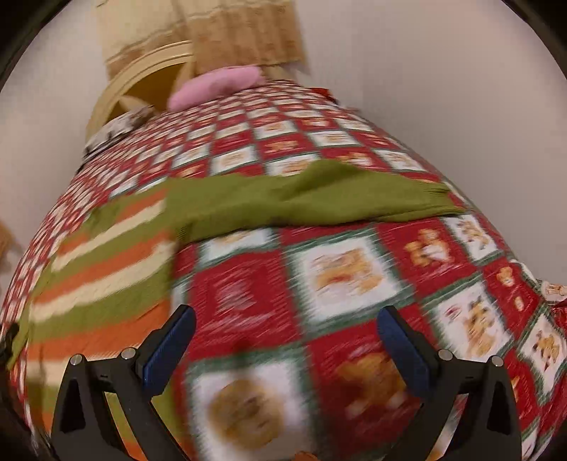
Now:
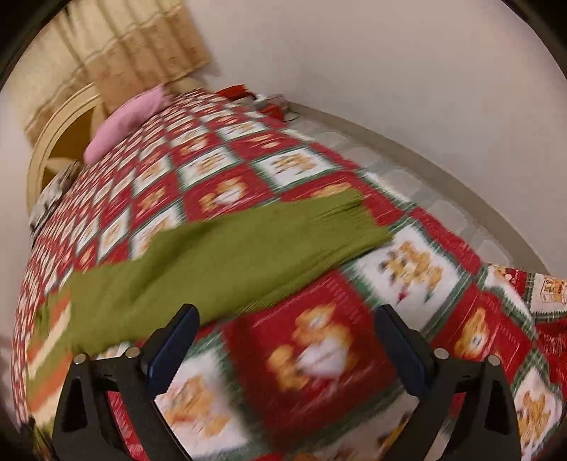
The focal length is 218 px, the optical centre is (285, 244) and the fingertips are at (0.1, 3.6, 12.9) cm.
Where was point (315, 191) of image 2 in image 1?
[417, 178]
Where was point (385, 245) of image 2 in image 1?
[459, 216]
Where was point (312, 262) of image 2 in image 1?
[425, 207]
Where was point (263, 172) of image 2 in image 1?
[381, 156]
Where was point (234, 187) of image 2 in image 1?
[364, 158]
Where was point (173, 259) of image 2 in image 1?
[328, 181]
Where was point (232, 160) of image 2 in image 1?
[355, 142]
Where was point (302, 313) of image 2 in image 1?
[422, 229]
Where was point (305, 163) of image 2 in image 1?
[408, 162]
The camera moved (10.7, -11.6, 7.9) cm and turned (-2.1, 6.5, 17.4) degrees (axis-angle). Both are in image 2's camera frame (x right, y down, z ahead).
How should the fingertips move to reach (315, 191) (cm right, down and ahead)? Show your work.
Match in image 1: (417, 178)
Lens distortion: too large to triangulate
Depth by eye: about 23.6 cm
Right of the camera: about 3.4 cm
Down from the camera: about -5.9 cm
Offset = (right, down, depth) - fingertips = (3.4, -5.9, 23.6) - (0.1, 3.6, 12.9) = (3.3, -9.5, 10.7) cm
Between the fingers? no
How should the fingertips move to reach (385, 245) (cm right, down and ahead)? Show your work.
Match in image 1: (459, 216)
Lens distortion: too large to triangulate
Depth by eye: about 17.8 cm
Right of the camera: about 8.8 cm
Down from the camera: about 0.1 cm
Offset = (right, down, depth) - fingertips = (8.8, 0.1, 17.8) - (0.1, 3.6, 12.9) = (8.7, -3.5, 4.9) cm
Between the fingers? no
